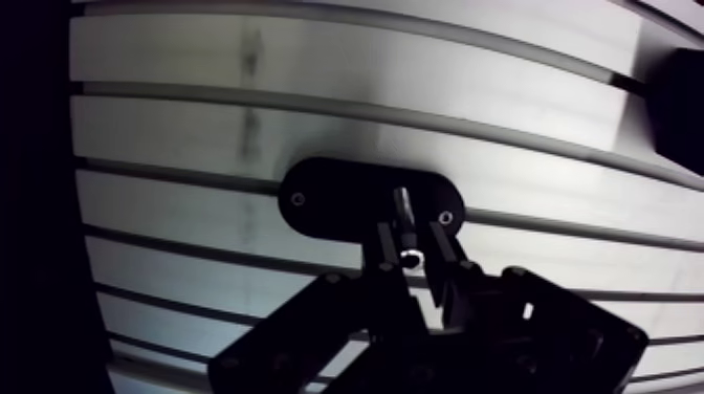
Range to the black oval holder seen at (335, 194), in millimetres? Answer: 215 millimetres
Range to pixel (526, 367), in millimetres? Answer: 78 millimetres
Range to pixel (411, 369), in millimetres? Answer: 82 millimetres
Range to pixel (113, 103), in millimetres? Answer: 212 millimetres
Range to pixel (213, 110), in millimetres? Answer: 212 millimetres
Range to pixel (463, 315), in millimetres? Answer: 119 millimetres
